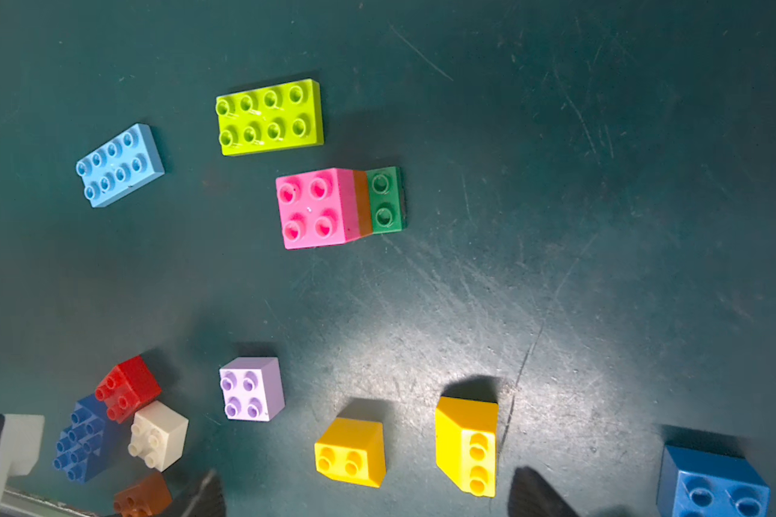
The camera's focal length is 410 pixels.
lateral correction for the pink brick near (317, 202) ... Left.
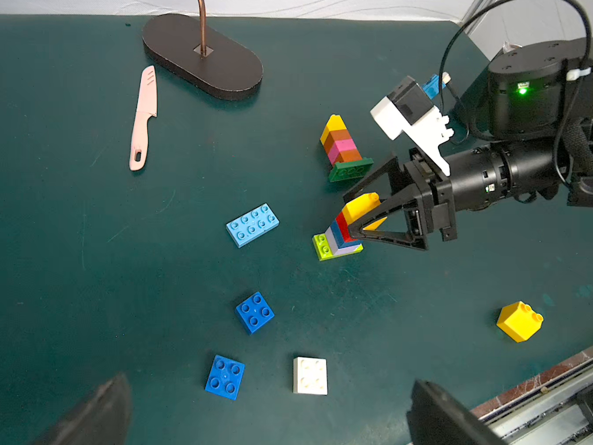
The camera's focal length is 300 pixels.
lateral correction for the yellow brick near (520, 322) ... Right.
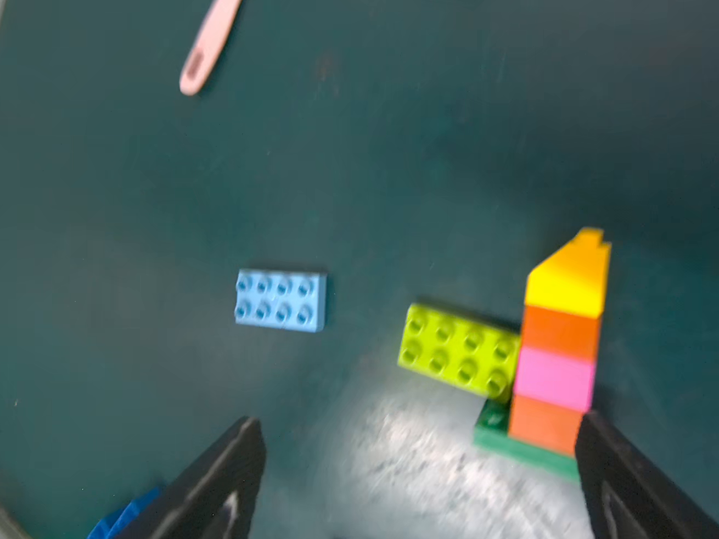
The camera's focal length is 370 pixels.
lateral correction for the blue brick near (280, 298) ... Left.
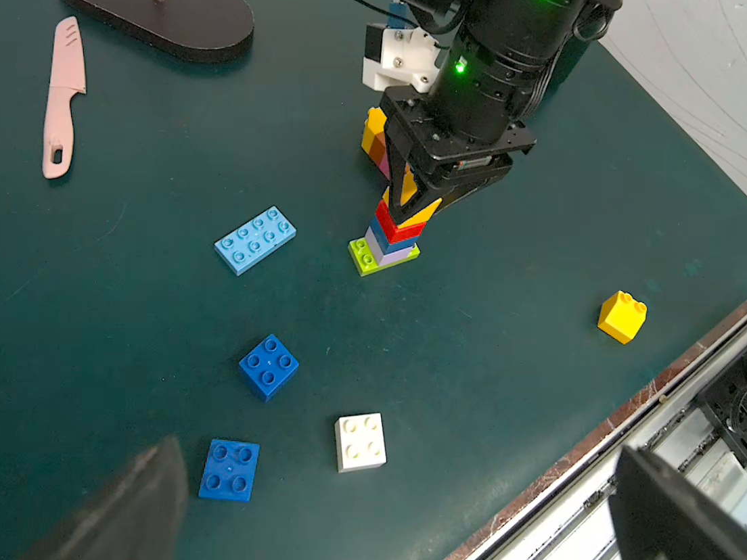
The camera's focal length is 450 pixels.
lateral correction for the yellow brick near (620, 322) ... Right.
